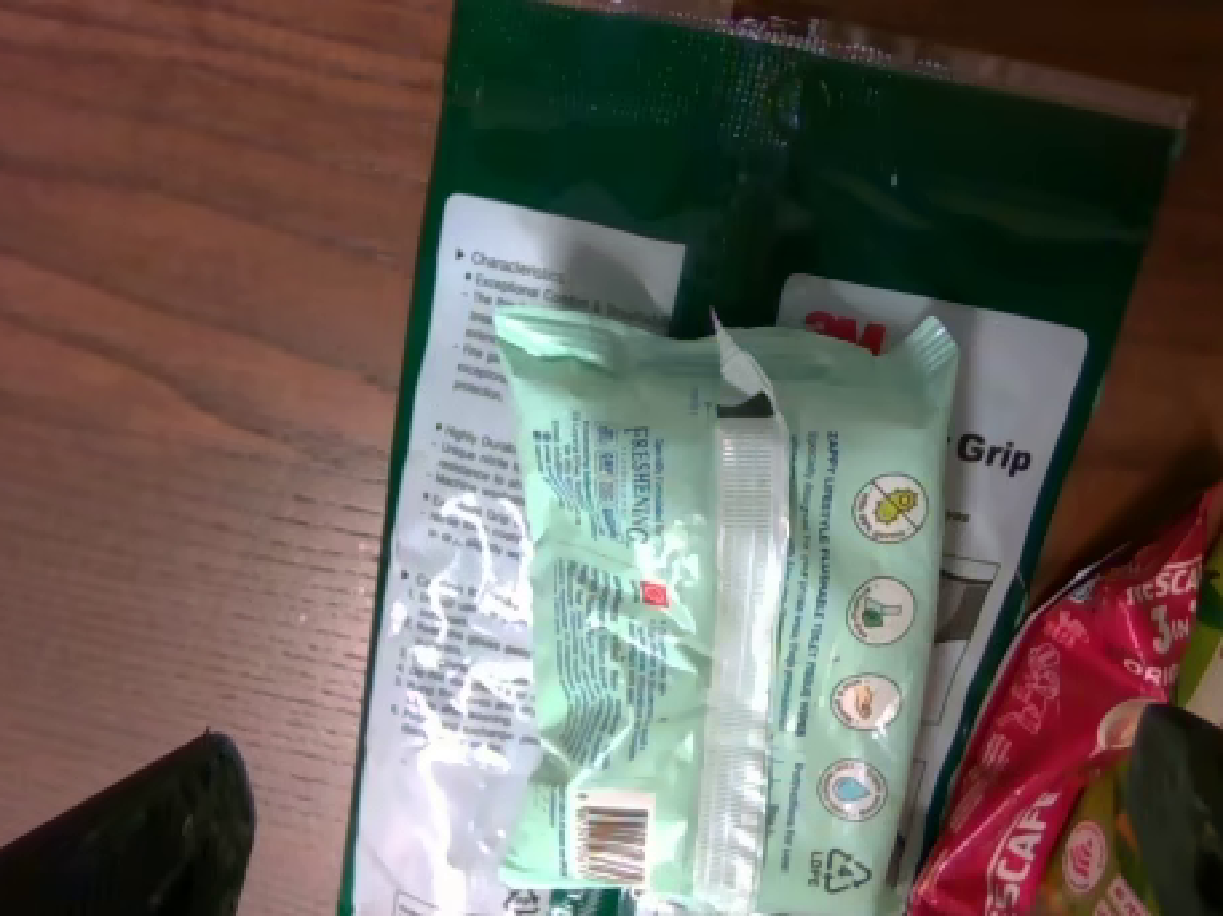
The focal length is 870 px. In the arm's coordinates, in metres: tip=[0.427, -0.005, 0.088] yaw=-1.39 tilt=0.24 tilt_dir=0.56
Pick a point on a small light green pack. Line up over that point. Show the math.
Small light green pack: at (734, 453)
Where the gripper would land: (701, 609)
Gap right in the image ≈ 0.005 m
Gap up in the image ≈ 0.029 m
Image right, in the arm's axes = (cos(yaw), sin(yaw)) = (cos(-1.39), sin(-1.39)) = (0.180, -0.984)
Image up, in the arm's axes = (-sin(yaw), cos(yaw)) = (0.984, 0.180)
Move = gap right * image right + gap up * image up = 0.005 * (0.180, -0.984) + 0.029 * (0.984, 0.180) = (0.029, 0.000) m
Goal = tip + move = (0.427, -0.005) + (0.029, 0.000) = (0.456, -0.005) m
Distance to move = sqrt(0.029^2 + 0.000^2) = 0.029 m
Already lined up (within 0.02 m)? 0.029 >= 0.02, so no
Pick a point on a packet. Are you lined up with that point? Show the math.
Packet: at (1095, 652)
Where the gripper would land: (701, 609)
Gap right in the image ≈ 0.077 m
Gap up in the image ≈ -0.014 m
Image right, in the arm's axes = (cos(yaw), sin(yaw)) = (cos(-1.39), sin(-1.39)) = (0.180, -0.984)
Image up, in the arm's axes = (-sin(yaw), cos(yaw)) = (0.984, 0.180)
Move = gap right * image right + gap up * image up = 0.077 * (0.180, -0.984) + (-0.014) * (0.984, 0.180) = (0.000, -0.078) m
Goal = tip + move = (0.427, -0.005) + (0.000, -0.078) = (0.427, -0.083) m
Distance to move = sqrt(0.000^2 + (-0.078)^2) = 0.078 m
Lined up (within 0.02 m)? 0.078 >= 0.02, so no
